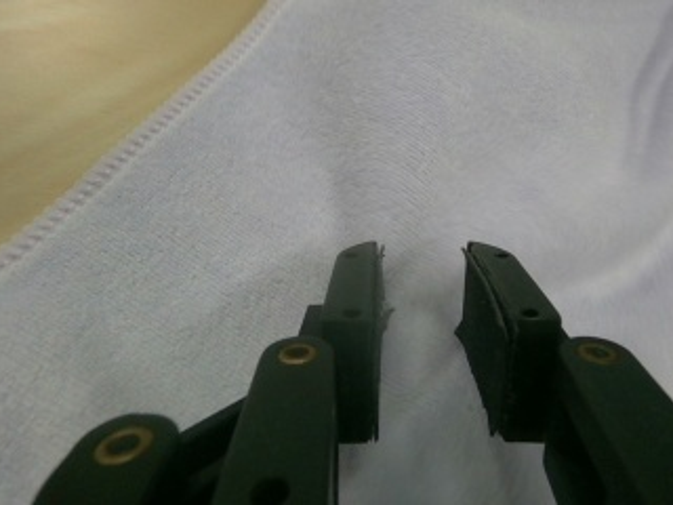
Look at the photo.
Input: Which is nearer to the camera, would you say: the spot at pixel column 154, row 226 or the spot at pixel column 495, row 129?
Output: spot at pixel column 154, row 226
Input: What is the distance between the camera and the spot at pixel column 493, row 341 (inches)?
Output: 3.0
Input: Less than 9 inches from the camera: is that where the spot at pixel column 314, row 255 is?
Output: Yes
Input: I'd like the distance from the camera to the spot at pixel column 219, row 57. [inches]
Output: 6.4
